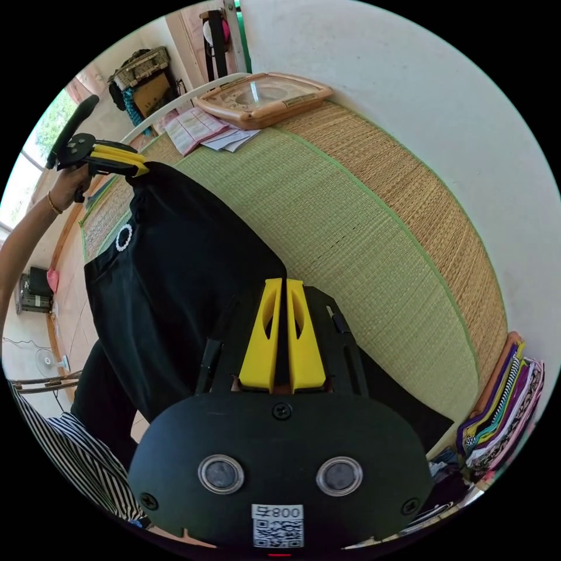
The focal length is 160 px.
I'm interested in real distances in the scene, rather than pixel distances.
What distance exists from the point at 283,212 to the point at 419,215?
0.322m

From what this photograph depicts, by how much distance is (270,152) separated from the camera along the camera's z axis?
310mm

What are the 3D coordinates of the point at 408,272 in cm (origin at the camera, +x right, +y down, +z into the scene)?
(25.4, -3.0, 27.0)

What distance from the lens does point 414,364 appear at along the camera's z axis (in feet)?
0.823

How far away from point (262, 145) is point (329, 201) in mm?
234

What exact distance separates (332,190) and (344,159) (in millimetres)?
112

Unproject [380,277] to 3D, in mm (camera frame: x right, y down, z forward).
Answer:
(183, -18, 273)

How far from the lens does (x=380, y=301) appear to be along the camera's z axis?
26.9cm

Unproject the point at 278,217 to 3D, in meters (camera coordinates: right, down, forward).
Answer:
(-0.008, -0.131, 0.292)

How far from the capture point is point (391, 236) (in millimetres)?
277

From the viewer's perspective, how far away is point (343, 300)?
0.272 m

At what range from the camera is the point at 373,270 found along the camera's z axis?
0.275 meters

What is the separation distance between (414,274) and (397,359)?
17.3 cm

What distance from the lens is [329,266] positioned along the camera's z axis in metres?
0.279

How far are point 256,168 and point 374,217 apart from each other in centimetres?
27.7

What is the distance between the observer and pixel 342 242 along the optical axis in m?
0.282

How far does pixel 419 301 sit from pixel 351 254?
7.04 inches

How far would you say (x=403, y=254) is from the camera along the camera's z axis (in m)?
0.274
